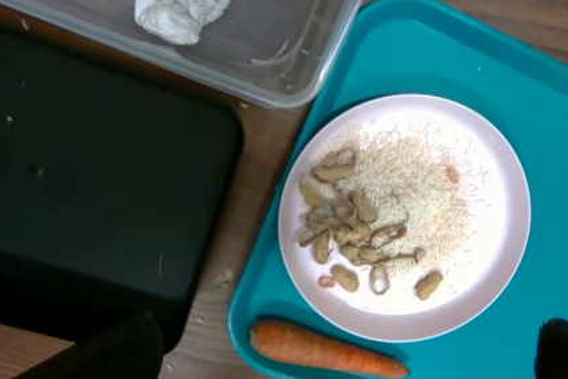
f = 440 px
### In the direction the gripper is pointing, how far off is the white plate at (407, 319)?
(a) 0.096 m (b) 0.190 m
(b)

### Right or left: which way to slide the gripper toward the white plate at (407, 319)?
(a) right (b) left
(a)

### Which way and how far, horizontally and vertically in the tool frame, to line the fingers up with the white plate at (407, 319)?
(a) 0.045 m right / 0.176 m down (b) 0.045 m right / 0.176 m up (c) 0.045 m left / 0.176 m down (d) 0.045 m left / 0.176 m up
(a)

